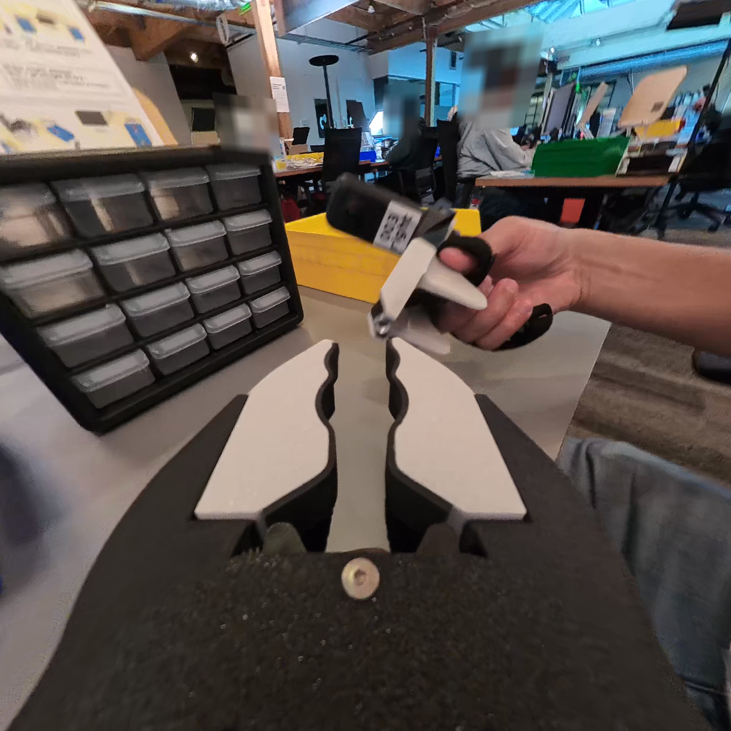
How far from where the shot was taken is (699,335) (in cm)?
23.6

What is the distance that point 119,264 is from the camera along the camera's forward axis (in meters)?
0.265

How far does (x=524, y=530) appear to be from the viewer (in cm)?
5.9

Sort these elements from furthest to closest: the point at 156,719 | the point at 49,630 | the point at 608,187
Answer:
the point at 608,187 > the point at 49,630 > the point at 156,719

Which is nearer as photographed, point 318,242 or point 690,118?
point 318,242

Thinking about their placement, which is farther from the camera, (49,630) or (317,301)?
(317,301)

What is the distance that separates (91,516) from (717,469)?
4.871 ft

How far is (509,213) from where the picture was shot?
71.40 inches

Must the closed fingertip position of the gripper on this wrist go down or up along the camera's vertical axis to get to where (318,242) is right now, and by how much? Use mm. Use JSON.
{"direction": "up", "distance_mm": 181}

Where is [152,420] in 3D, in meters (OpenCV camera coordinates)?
(-0.209, 0.054, 0.301)

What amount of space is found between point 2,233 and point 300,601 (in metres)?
0.315

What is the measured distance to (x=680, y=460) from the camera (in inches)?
38.39

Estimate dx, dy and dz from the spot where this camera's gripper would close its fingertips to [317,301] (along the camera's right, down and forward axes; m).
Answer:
(-0.079, -0.096, 0.366)

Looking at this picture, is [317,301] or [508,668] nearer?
[508,668]

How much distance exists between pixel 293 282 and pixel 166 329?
0.161m

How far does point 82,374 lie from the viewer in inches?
10.45

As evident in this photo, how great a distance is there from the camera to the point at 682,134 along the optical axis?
243.6cm

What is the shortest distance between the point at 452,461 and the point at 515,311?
0.184 m

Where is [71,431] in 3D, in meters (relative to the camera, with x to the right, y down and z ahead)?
(-0.283, 0.063, 0.295)

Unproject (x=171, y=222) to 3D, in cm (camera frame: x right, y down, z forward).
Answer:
(-18.1, -13.4, 28.7)

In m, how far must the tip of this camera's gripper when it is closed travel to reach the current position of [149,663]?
0.117

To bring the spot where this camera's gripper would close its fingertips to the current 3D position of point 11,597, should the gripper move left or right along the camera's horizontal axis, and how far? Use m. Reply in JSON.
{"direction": "left", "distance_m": 0.207}

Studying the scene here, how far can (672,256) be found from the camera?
227 millimetres

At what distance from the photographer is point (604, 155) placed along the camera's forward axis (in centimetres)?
122.5

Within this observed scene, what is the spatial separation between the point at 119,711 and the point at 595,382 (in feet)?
5.327

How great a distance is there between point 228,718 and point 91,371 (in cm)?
32.5

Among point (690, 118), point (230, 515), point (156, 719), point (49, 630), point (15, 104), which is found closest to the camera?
point (156, 719)
